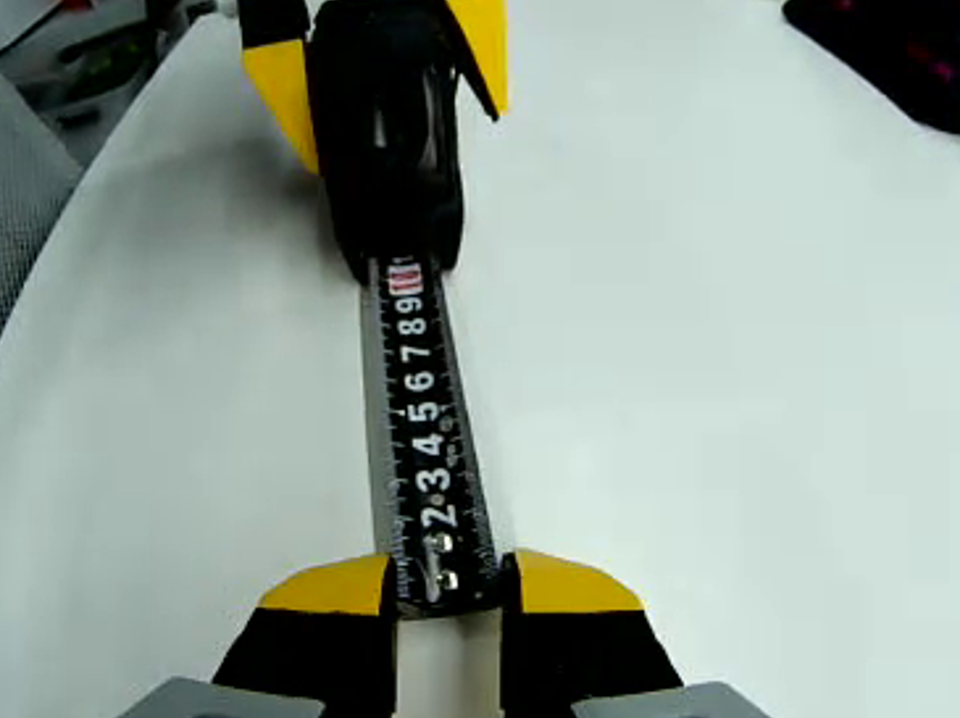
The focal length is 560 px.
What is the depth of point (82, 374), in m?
0.17
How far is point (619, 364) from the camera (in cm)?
16.9
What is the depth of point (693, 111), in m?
0.28
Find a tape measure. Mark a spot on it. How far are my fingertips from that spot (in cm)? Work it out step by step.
Where the fingertips would meet: pixel (464, 535), depth ≈ 12.5 cm
Tape measure: pixel (440, 545), depth ≈ 11.7 cm
Ahead = object depth − fingertip depth = 11.7 − 12.5 = -0.8 cm
Right of the fingertips ≈ -0.6 cm
Down from the fingertips ≈ -0.1 cm
Straight-line distance = √(ahead² + right² + down²) = √((-0.8)² + (-0.6)² + (-0.1)²) = 1.0 cm
